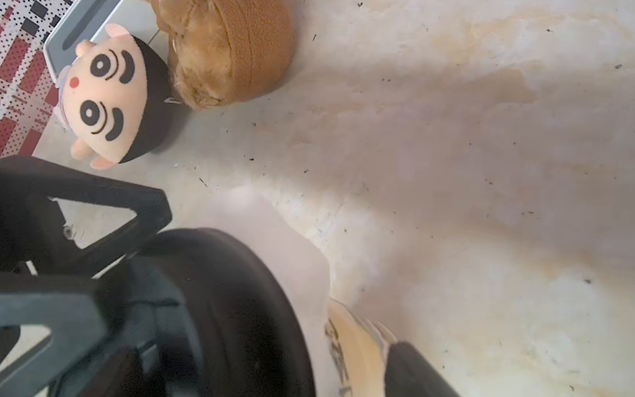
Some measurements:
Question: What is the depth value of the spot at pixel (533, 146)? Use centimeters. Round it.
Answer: 26 cm

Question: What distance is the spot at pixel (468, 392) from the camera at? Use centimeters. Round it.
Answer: 23 cm

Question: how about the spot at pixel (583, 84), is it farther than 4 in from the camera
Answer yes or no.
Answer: Yes

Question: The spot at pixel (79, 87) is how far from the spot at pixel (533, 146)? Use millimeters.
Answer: 374 mm

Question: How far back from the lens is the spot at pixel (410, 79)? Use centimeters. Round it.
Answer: 30 cm

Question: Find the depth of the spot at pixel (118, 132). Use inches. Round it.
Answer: 13 in

